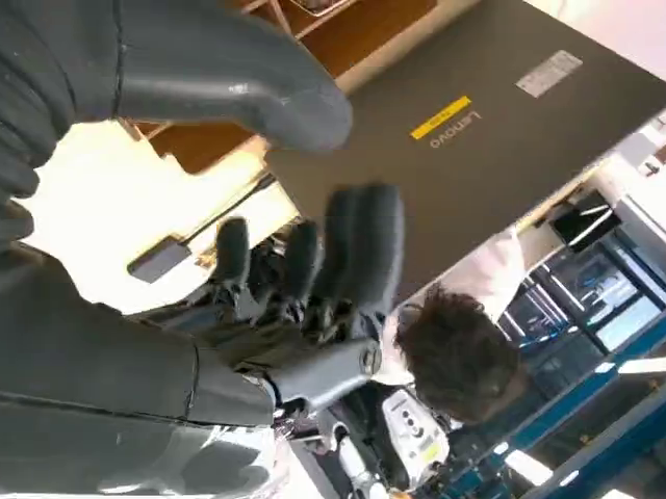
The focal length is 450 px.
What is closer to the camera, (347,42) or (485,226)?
(347,42)

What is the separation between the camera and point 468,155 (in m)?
0.46

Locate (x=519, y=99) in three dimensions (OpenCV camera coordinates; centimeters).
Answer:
(19.7, -15.9, 47.0)

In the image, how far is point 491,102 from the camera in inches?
18.87

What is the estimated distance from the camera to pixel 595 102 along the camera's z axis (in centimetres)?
44.3

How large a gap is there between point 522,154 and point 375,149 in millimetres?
153

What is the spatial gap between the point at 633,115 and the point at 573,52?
0.338 feet

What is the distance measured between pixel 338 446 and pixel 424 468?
0.38 meters

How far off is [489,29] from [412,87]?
0.12m

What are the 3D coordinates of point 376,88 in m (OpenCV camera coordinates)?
(0.051, -0.191, 0.534)

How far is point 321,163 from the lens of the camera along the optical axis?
50.6 centimetres

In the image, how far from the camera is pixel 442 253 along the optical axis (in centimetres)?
42.1

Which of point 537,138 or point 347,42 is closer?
point 347,42

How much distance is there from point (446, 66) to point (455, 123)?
87mm

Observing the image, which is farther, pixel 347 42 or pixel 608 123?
pixel 608 123

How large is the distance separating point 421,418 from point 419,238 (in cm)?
176.6

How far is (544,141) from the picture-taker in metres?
0.44

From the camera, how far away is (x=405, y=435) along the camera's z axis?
194.1 cm

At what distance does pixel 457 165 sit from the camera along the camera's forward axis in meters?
0.46

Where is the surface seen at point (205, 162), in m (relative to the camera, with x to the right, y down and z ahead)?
(-0.077, -0.053, 0.275)

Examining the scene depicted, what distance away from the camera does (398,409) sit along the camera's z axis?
2000 millimetres
